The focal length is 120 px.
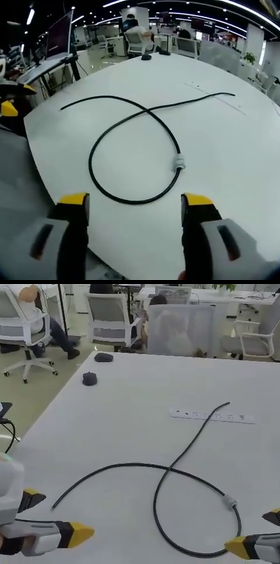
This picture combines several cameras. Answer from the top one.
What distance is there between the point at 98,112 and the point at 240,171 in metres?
0.40

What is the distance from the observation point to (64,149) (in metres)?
0.26

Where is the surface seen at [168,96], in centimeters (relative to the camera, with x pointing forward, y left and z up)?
(38.4, -9.7, 14.7)

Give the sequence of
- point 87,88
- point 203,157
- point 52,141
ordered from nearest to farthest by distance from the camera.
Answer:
point 203,157, point 52,141, point 87,88

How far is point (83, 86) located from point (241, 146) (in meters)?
0.62

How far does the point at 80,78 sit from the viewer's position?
636mm

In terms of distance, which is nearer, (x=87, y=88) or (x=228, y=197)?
(x=228, y=197)

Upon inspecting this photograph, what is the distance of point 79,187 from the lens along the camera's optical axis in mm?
200

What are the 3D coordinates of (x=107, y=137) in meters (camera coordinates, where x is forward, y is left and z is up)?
(0.275, 0.074, 0.006)

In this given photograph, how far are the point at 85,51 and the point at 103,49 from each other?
9.673 ft

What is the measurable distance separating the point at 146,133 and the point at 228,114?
29.5cm

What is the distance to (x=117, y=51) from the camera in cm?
346.3

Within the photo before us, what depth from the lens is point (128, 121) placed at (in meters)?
0.31

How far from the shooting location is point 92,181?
0.686 feet

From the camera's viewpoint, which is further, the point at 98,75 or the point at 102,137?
the point at 98,75

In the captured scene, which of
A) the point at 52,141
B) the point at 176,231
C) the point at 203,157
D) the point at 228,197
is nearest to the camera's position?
the point at 176,231

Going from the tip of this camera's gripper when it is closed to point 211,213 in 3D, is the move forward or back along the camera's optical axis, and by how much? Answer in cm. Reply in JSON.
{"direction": "back", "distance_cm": 5.9}

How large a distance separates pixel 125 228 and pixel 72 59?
26.01 inches

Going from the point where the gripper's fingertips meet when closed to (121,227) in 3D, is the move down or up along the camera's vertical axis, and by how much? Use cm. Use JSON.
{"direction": "down", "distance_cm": 7.5}

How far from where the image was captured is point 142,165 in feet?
0.75

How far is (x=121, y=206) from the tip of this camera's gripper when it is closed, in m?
0.08

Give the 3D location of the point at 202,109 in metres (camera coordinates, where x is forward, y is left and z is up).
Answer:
(0.337, -0.194, 0.093)

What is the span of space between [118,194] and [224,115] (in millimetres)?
381

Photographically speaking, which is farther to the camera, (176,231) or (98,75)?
(98,75)

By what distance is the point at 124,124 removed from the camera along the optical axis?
0.989 feet

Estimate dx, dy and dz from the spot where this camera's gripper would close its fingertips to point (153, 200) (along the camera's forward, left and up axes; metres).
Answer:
(0.058, -0.021, -0.036)

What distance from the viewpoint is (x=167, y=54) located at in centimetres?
80.5
